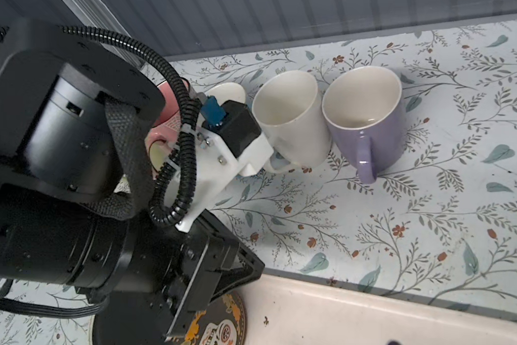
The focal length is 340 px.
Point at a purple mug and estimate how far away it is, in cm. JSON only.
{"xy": [363, 110], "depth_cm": 44.1}
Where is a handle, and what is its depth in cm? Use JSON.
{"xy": [363, 146], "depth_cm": 34.9}
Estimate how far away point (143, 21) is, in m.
0.77
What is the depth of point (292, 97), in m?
0.43
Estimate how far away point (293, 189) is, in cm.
44.7
